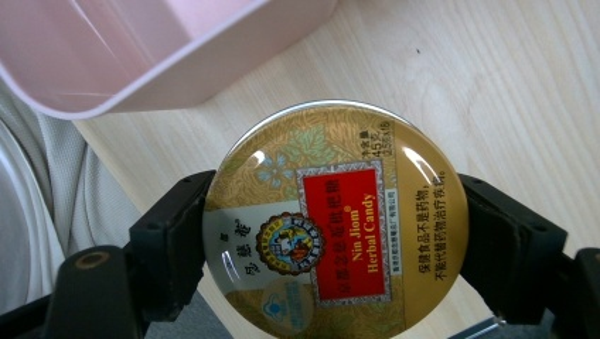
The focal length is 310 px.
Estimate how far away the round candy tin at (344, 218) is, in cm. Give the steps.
True size ≈ 5.9 cm
Opposite edges: (204, 218), (467, 218)
Size in pixels = 467 - 204 = 263 px
Distance from the camera = focal length · true size / size in pixels = 310 · 5.9 / 263 = 7.0 cm
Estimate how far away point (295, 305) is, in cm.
7.1
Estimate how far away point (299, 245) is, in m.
0.068
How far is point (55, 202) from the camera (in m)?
0.318
